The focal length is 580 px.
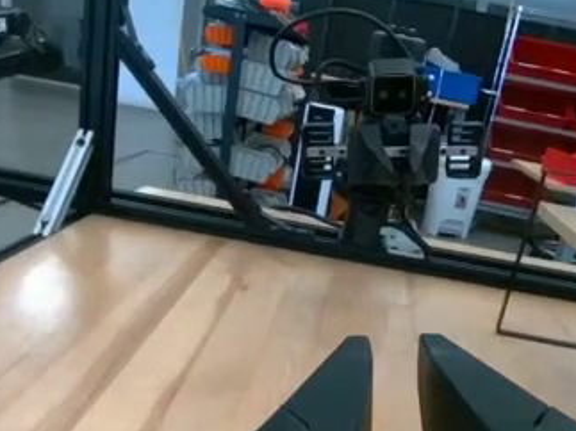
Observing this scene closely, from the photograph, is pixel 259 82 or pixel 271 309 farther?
pixel 259 82

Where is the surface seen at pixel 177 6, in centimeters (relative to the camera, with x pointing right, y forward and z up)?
(-85.1, 474.8, 163.1)

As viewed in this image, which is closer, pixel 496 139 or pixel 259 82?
pixel 259 82

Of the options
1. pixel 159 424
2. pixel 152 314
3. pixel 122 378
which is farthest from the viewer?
pixel 152 314

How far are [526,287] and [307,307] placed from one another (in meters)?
0.33

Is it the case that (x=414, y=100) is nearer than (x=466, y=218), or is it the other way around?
(x=414, y=100)

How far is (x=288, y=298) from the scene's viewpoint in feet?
1.97

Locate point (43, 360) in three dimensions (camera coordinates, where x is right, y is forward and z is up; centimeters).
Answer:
(-17.6, 42.8, -10.6)

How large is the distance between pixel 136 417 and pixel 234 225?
0.40 meters

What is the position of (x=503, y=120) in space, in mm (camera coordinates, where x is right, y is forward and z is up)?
(1468, 3879, 646)

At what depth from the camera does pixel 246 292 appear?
1.968 ft

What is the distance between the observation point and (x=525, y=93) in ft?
12.67

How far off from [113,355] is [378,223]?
0.40 meters

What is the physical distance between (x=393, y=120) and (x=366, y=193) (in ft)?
0.55

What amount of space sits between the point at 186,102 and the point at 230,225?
211.7cm

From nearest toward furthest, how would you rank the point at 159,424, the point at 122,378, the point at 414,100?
the point at 159,424, the point at 122,378, the point at 414,100

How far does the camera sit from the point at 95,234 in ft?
2.29

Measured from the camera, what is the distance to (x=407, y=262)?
0.74 m

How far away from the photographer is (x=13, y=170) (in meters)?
0.83

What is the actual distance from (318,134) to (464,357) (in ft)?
1.67

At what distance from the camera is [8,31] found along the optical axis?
79.8 cm

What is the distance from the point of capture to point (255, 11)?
263.4 centimetres

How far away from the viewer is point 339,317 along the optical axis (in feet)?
1.88
